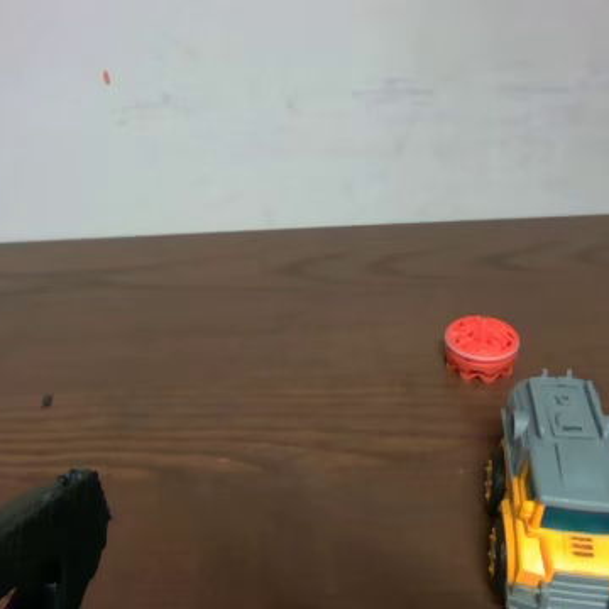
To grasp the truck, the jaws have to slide right.
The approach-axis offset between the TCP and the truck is 4.0 inches.
